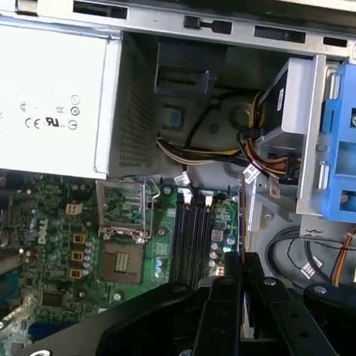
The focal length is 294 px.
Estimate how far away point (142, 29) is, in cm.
14.9
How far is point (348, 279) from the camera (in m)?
0.323
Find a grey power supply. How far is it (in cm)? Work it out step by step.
Pixel: (44, 104)
Endpoints: (60, 174), (73, 33)
Size in the image = √((73 - 60)² + (174 - 33)²) = 142 px
Real size ≈ 7.6 cm
Distance = focal length × real size / size in the image = 294 × 7.6 / 142 = 15.7 cm
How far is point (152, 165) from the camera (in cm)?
27.9
